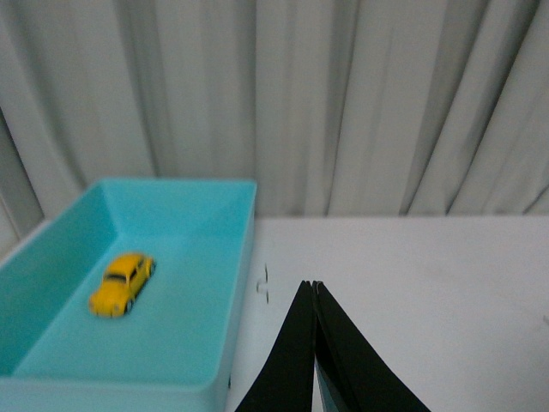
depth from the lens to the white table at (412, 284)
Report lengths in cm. 48.6 cm.
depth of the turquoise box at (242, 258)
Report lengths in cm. 37.0 cm.
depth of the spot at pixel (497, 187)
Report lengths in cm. 60.1 cm.
